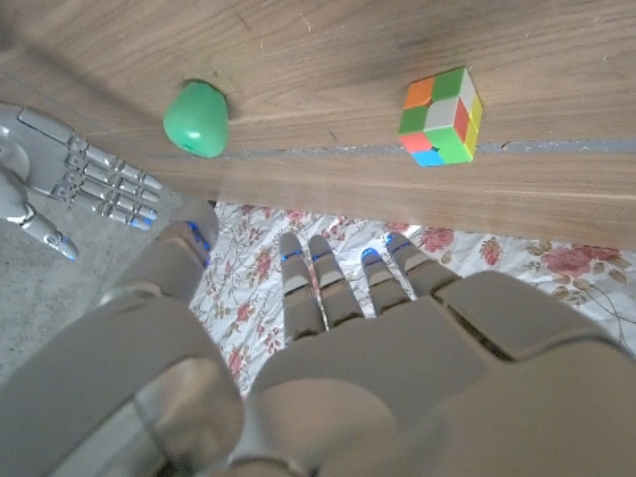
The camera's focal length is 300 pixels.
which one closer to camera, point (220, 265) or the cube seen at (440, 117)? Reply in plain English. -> The cube seen at (440, 117) is closest.
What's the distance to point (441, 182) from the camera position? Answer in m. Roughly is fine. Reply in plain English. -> It's roughly 0.40 m from the lens.
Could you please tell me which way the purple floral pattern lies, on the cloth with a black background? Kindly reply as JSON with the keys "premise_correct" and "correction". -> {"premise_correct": false, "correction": "The floral cloth has a white background, with reddish flowers and brownish leaves, rather than a black background with purple flowers."}
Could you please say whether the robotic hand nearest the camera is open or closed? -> It is open.
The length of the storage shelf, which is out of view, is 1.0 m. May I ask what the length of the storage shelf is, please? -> 1.0 m
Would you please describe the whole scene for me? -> A grey robotic hand fills the lower part of the view, with a second, silvery robotic hand at the left. Beyond them is a brown wood-grain surface holding a rounded green object and a multicoloured puzzle cube. A white floral cloth and a patch of grey floor can be seen below the surface.
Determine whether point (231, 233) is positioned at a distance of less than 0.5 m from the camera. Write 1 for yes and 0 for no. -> 0
